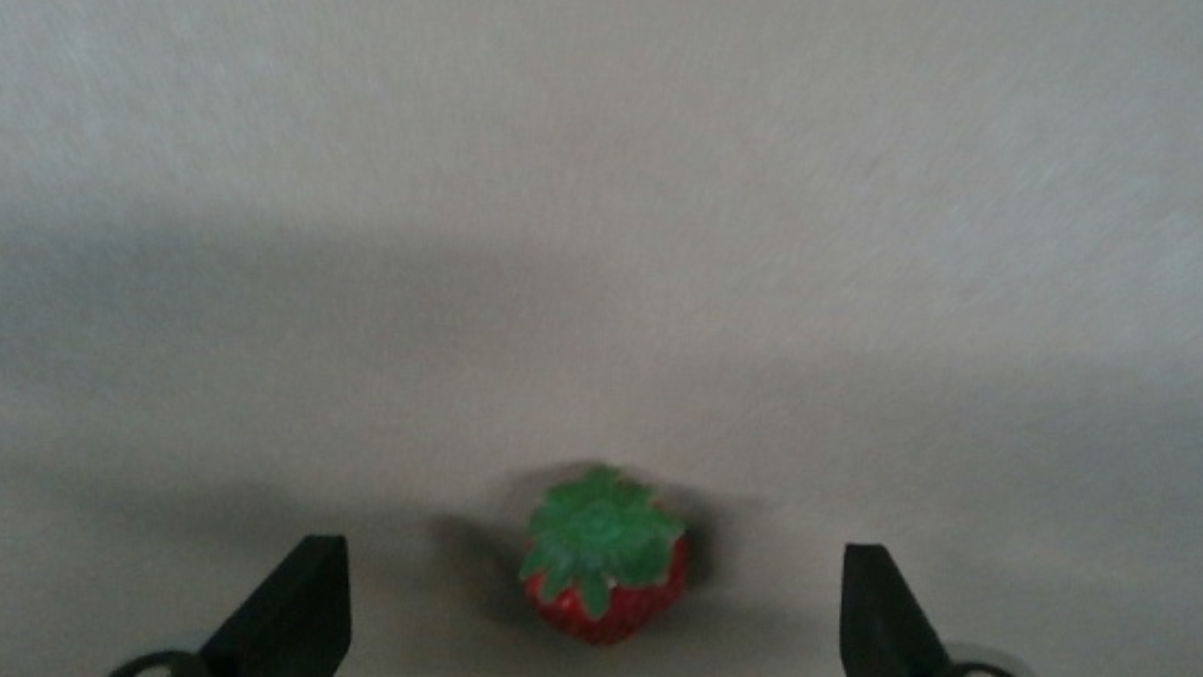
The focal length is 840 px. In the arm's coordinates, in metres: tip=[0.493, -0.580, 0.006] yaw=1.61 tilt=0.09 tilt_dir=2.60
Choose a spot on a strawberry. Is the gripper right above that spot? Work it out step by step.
Strawberry: pixel (602, 572)
Going straight down, the gripper lands at: (596, 590)
Offset right in the image ≈ 0.001 m
Offset up in the image ≈ 0.006 m
Image right, in the arm's axes = (cos(yaw), sin(yaw)) = (cos(1.61), sin(1.61)) = (-0.039, 0.999)
Image up, in the arm's axes = (-sin(yaw), cos(yaw)) = (-0.999, -0.039)
Move = offset right * image right + offset up * image up = 0.001 * (-0.039, 0.999) + 0.006 * (-0.999, -0.039) = (-0.006, 0.001) m
New position = tip + move = (0.493, -0.580) + (-0.006, 0.001) = (0.487, -0.579) m
Length of the move = sqrt((-0.006)^2 + 0.001^2) = 0.006 m
Lined up (within 0.02 m)? 0.006 < 0.02, so yes
